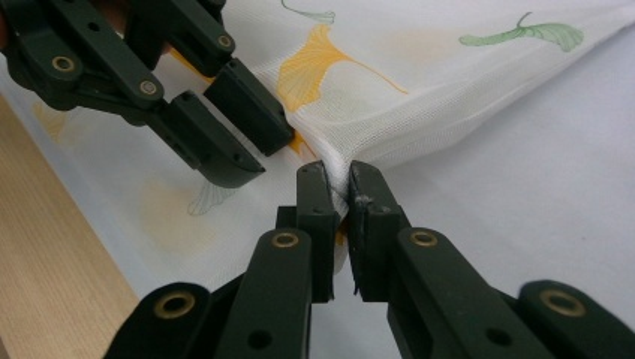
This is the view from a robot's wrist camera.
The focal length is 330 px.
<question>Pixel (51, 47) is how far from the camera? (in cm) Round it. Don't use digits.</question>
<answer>Eleven centimetres</answer>
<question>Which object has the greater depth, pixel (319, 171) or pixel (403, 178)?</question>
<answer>Pixel (403, 178)</answer>
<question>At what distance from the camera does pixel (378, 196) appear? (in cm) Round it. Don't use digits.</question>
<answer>Eight centimetres</answer>
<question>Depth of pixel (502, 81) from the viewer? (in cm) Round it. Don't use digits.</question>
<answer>Sixteen centimetres</answer>
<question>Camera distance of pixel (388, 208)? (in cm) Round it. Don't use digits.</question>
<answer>Eight centimetres</answer>
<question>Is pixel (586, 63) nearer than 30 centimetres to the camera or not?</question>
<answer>Yes</answer>
